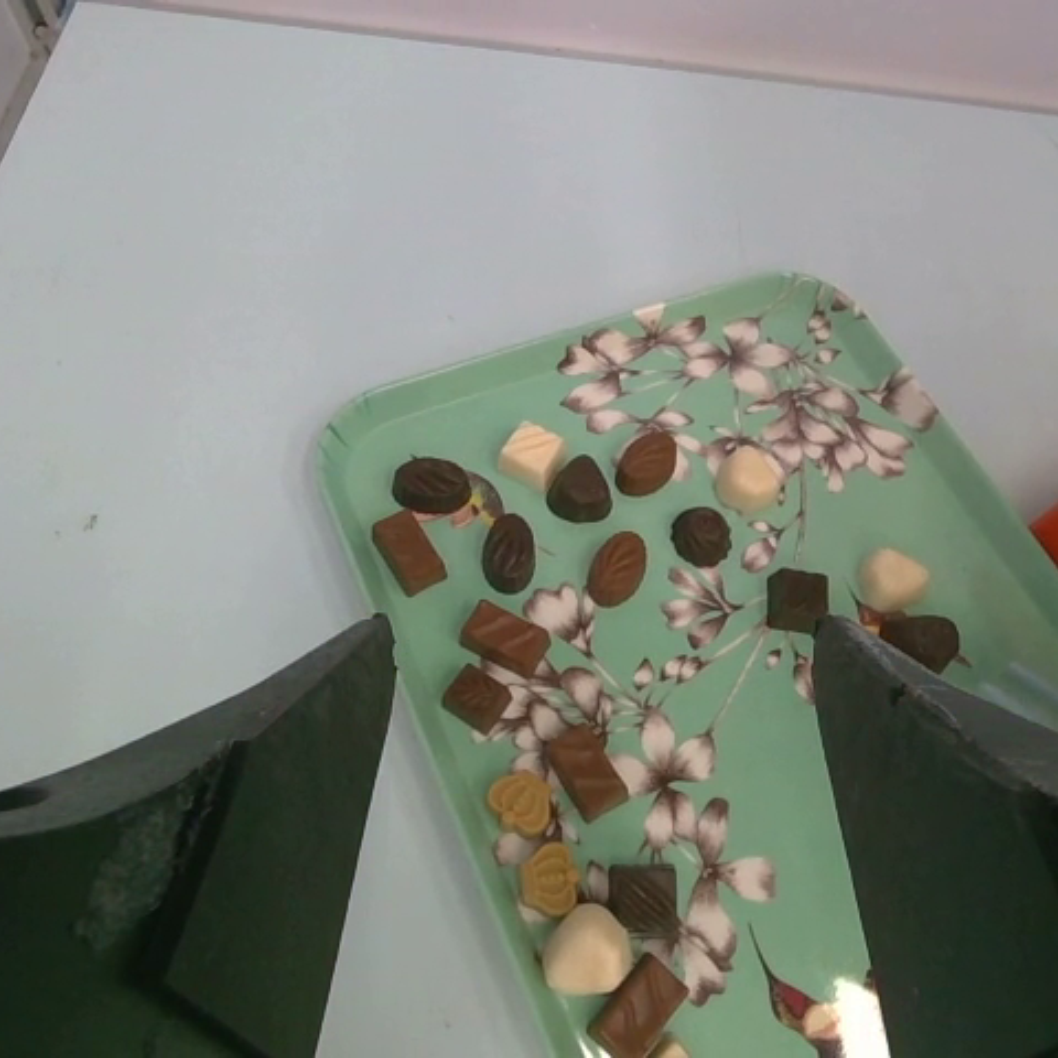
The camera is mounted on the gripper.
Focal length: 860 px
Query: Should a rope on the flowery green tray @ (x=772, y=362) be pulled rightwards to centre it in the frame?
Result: no
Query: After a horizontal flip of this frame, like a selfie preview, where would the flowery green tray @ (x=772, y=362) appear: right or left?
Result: left
